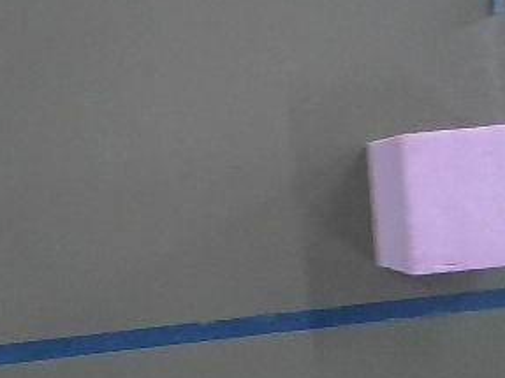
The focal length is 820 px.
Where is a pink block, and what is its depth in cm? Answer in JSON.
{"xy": [456, 190], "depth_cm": 35.9}
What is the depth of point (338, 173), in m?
0.418
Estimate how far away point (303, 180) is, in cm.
41.8
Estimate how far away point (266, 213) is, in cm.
41.6
